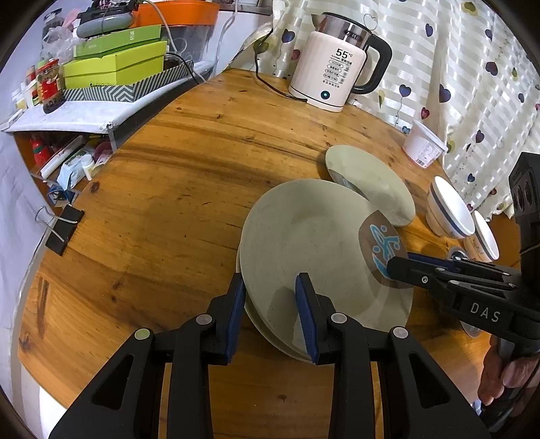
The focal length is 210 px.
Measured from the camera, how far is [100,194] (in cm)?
15.8

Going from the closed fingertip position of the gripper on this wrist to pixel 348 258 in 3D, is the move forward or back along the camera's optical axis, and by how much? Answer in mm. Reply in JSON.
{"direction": "forward", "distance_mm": 27}

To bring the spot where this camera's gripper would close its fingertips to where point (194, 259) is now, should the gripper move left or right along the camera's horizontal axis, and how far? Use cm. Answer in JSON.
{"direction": "left", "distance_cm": 5.7}

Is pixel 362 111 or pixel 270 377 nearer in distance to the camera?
pixel 270 377

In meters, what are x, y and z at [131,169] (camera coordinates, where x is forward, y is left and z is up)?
(0.185, 0.149, 0.063)

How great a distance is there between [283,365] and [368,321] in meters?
0.07

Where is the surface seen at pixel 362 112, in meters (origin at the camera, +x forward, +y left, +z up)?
(0.510, -0.283, 0.342)

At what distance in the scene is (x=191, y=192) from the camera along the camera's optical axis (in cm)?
18.7

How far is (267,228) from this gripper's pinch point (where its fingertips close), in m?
0.04

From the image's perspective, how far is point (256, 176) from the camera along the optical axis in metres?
0.22

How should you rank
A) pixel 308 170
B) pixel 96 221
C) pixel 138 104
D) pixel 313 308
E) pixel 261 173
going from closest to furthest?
pixel 313 308
pixel 96 221
pixel 261 173
pixel 308 170
pixel 138 104

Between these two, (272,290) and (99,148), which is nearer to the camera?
(272,290)

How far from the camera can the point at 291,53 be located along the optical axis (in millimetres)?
445

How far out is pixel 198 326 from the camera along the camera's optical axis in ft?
0.23

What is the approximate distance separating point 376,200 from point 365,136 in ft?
0.75

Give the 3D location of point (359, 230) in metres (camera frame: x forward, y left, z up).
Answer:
(0.173, -0.082, -0.004)

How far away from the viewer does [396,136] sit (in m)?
0.48

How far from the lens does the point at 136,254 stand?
0.460 feet

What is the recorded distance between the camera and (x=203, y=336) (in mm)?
69

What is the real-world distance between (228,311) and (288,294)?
0.158 feet

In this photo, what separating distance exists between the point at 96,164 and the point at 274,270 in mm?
638

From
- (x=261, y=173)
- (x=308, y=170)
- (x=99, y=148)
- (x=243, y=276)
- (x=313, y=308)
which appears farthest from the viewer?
(x=99, y=148)

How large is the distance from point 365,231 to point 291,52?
57.7cm

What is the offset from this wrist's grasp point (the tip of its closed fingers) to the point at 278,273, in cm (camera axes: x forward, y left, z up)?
(-0.2, -0.7, 0.5)

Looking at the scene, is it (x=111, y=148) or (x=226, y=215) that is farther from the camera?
(x=111, y=148)

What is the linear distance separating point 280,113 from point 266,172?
0.18m

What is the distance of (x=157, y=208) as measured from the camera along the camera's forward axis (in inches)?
6.61
